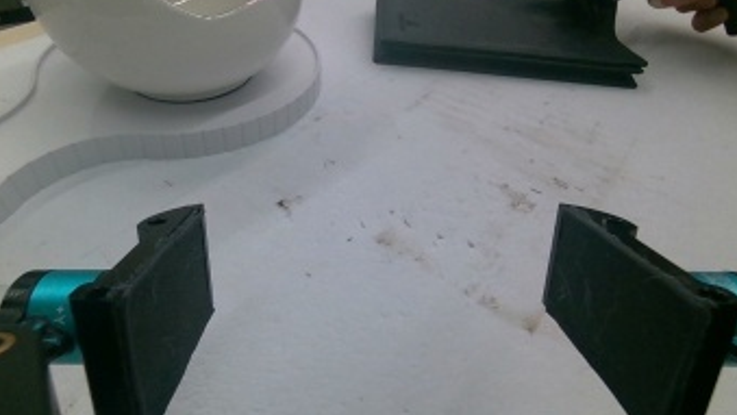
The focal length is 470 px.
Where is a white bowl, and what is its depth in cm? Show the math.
Position in the image: (175, 29)
Edge pixels: (48, 34), (290, 34)
Size in pixels = 290 - 48 = 242 px
Actual size ≈ 11.4 cm
Depth = focal length * actual size / size in pixels = 470 * 11.4 / 242 = 22.1 cm
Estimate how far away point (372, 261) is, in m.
0.20
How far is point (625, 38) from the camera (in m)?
0.41
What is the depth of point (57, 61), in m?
0.29
